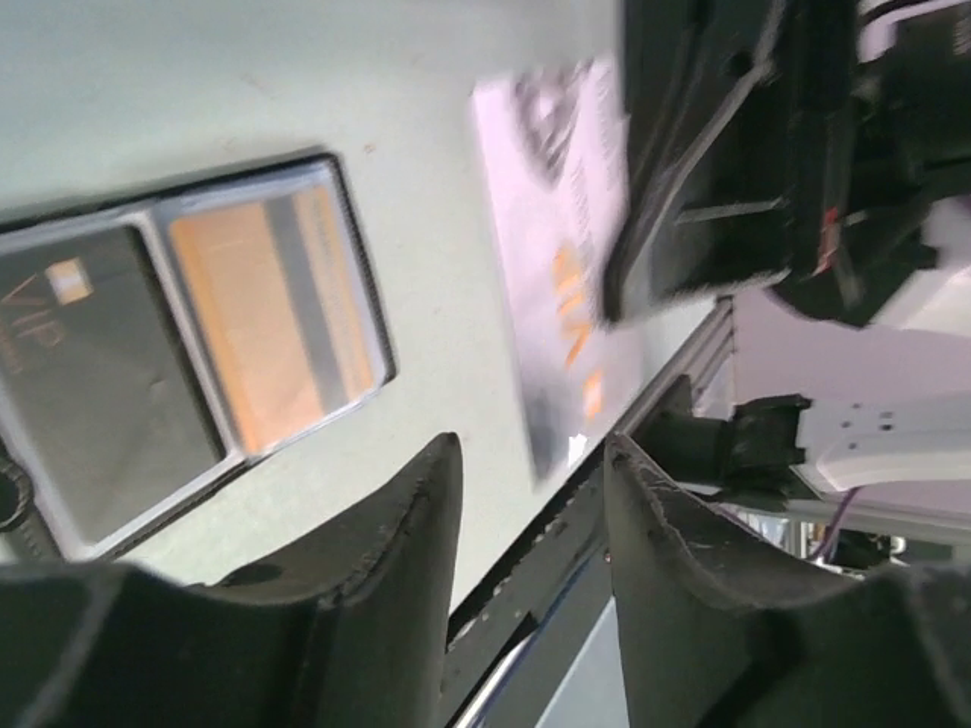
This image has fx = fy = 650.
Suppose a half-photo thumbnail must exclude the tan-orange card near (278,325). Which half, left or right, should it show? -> Right
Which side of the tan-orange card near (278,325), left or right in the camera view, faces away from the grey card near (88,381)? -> Right
